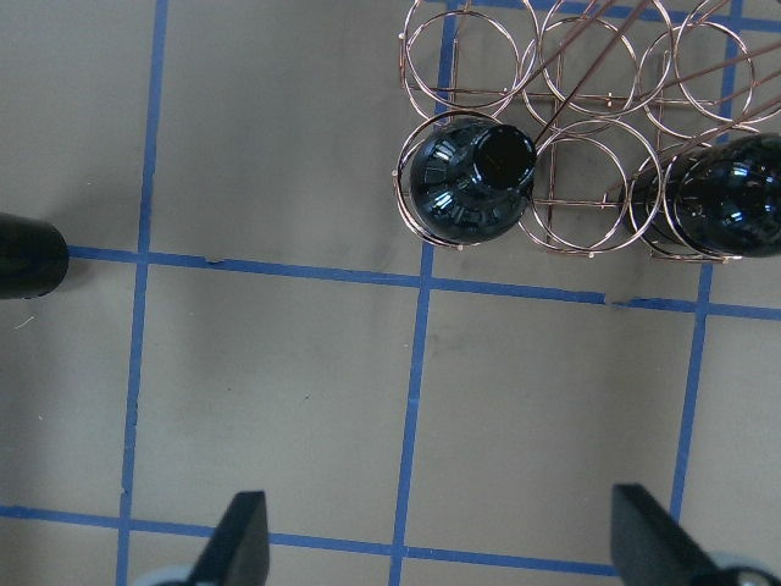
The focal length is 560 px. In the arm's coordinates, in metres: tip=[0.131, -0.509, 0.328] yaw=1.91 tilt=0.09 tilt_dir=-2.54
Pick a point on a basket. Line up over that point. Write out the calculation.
Basket: at (575, 86)
Spot straight below the gripper: (418, 357)
Offset right in the picture ≈ 0.135 m
Offset up in the picture ≈ 0.227 m
Picture right, in the arm's axes = (cos(yaw), sin(yaw)) = (cos(1.91), sin(1.91)) = (-0.333, 0.943)
Picture up, in the arm's axes = (-sin(yaw), cos(yaw)) = (-0.943, -0.333)
Move = offset right * picture right + offset up * picture up = 0.135 * (-0.333, 0.943) + 0.227 * (-0.943, -0.333) = (-0.259, 0.052) m
Target = tip + move = (0.131, -0.509) + (-0.259, 0.052) = (-0.128, -0.457) m
Distance to move = sqrt((-0.259)^2 + 0.052^2) = 0.264 m
Lined up to begin with (within 0.02 m)? 0.264 >= 0.02, so no
